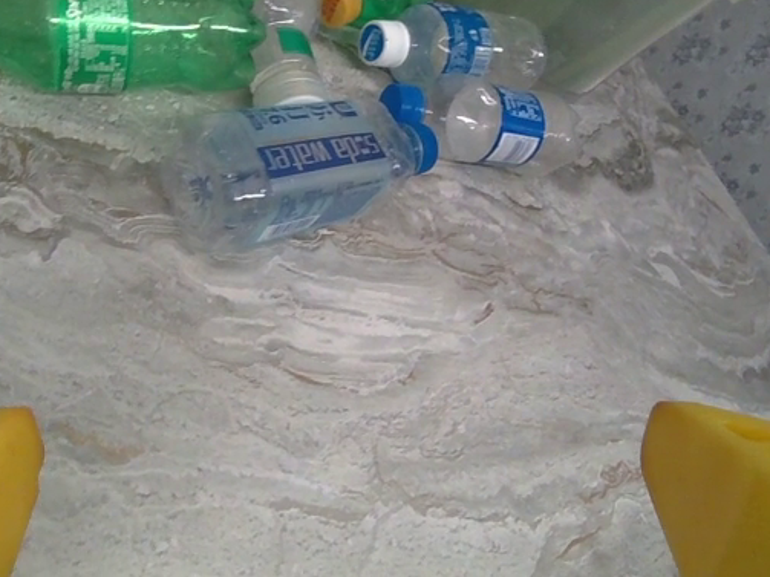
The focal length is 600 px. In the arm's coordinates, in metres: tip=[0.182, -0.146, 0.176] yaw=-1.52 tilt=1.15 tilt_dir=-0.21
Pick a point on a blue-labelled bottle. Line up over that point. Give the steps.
Blue-labelled bottle: at (256, 175)
Where the gripper would land: (102, 553)
Offset right in the picture ≈ 0.021 m
Offset up in the picture ≈ 0.139 m
Picture right, in the arm's axes = (cos(yaw), sin(yaw)) = (cos(-1.52), sin(-1.52)) = (0.051, -0.999)
Picture up, in the arm's axes = (-sin(yaw), cos(yaw)) = (0.999, 0.051)
Move = offset right * picture right + offset up * picture up = 0.021 * (0.051, -0.999) + 0.139 * (0.999, 0.051) = (0.140, -0.014) m
Target = tip + move = (0.182, -0.146) + (0.140, -0.014) = (0.322, -0.160) m
Length of the move = sqrt(0.140^2 + (-0.014)^2) = 0.141 m
Lined up already (within 0.02 m)? 0.141 >= 0.02, so no
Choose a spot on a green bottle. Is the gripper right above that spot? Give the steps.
Green bottle: at (66, 25)
Where the gripper would land: (102, 553)
Offset right in the picture ≈ -0.069 m
Offset up in the picture ≈ 0.190 m
Picture right, in the arm's axes = (cos(yaw), sin(yaw)) = (cos(-1.52), sin(-1.52)) = (0.051, -0.999)
Picture up, in the arm's axes = (-sin(yaw), cos(yaw)) = (0.999, 0.051)
Move = offset right * picture right + offset up * picture up = -0.069 * (0.051, -0.999) + 0.190 * (0.999, 0.051) = (0.186, 0.079) m
Target = tip + move = (0.182, -0.146) + (0.186, 0.079) = (0.368, -0.067) m
Length of the move = sqrt(0.186^2 + 0.079^2) = 0.202 m
Lined up (within 0.02 m)? 0.202 >= 0.02, so no
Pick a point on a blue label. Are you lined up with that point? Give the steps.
Blue label: at (470, 37)
Where the gripper would land: (102, 553)
Offset right in the picture ≈ 0.163 m
Offset up in the picture ≈ 0.316 m
Picture right, in the arm's axes = (cos(yaw), sin(yaw)) = (cos(-1.52), sin(-1.52)) = (0.051, -0.999)
Picture up, in the arm's axes = (-sin(yaw), cos(yaw)) = (0.999, 0.051)
Move = offset right * picture right + offset up * picture up = 0.163 * (0.051, -0.999) + 0.316 * (0.999, 0.051) = (0.324, -0.147) m
Target = tip + move = (0.182, -0.146) + (0.324, -0.147) = (0.506, -0.293) m
Length of the move = sqrt(0.324^2 + (-0.147)^2) = 0.356 m
Lined up (within 0.02 m)? 0.356 >= 0.02, so no
